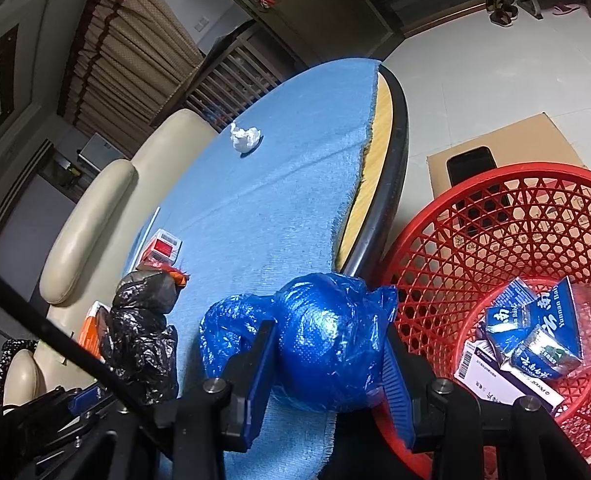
The camera sees the bulging blue plastic bag near 324,340 at a depth of 11 cm.
The camera depth at point 489,92 is 102 cm.
From where the picture was taken, point 201,127 is about 111 cm away.
The Euclidean distance from the bulging blue plastic bag near 324,340 to point 201,127 measures 118 cm.
